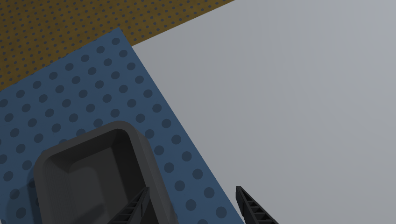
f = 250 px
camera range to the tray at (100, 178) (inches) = 10.2
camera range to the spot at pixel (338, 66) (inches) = 11.4
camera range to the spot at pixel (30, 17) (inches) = 54.4
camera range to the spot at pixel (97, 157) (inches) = 10.5
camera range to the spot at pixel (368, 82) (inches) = 11.0
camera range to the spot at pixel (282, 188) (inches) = 9.8
